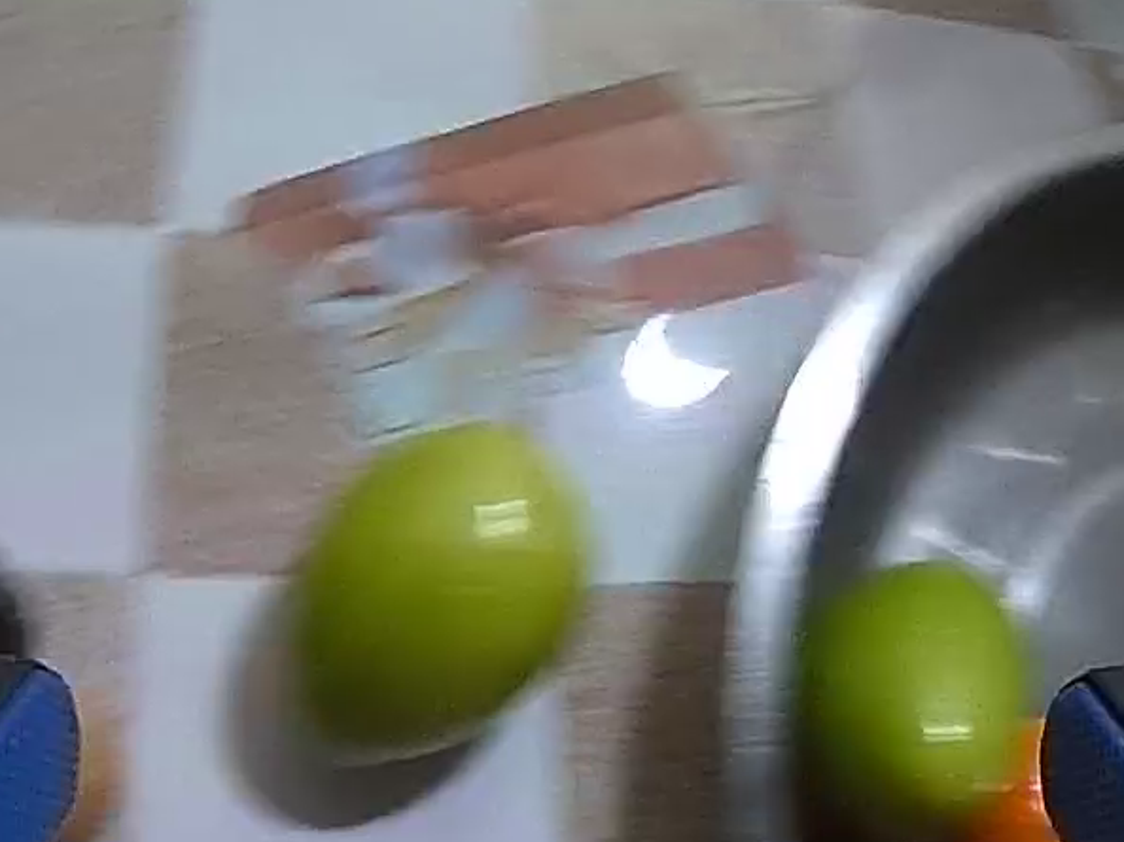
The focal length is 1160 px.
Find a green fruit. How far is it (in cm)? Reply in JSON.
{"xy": [439, 585], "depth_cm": 15.1}
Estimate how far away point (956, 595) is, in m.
0.16
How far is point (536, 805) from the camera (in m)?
0.17
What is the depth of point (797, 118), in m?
0.23
